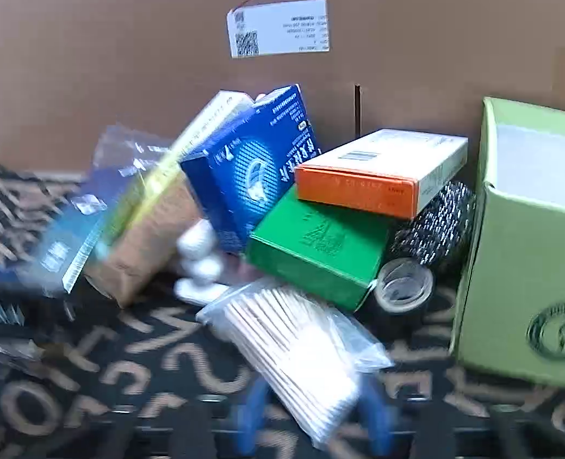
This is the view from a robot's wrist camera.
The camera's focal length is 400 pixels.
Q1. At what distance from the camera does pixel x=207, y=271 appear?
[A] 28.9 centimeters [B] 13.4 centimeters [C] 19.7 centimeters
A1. C

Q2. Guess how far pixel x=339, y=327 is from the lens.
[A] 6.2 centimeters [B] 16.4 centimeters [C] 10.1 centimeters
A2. B

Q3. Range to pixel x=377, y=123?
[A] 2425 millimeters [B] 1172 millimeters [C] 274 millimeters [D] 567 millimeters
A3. C

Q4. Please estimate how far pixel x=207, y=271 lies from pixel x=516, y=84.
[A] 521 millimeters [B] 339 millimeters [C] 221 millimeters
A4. C

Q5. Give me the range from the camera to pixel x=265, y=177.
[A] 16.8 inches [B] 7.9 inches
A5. B

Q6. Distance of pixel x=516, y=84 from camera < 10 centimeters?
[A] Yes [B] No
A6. B

